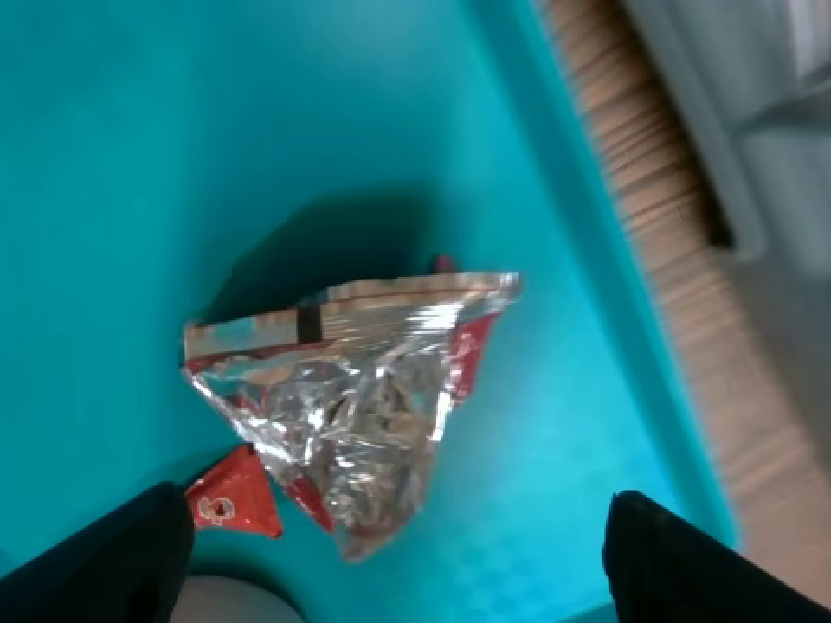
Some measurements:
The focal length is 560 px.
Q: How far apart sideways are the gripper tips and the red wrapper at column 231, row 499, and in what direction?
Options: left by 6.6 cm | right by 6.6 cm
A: left by 6.6 cm
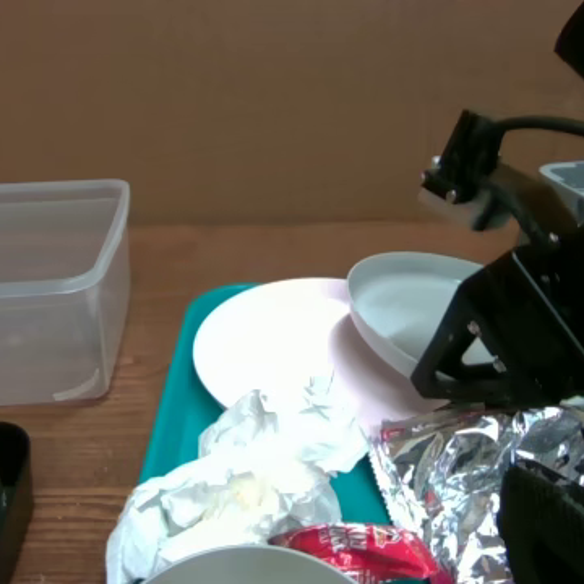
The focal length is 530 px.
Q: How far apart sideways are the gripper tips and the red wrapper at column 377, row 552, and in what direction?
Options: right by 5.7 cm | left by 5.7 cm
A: right by 5.7 cm
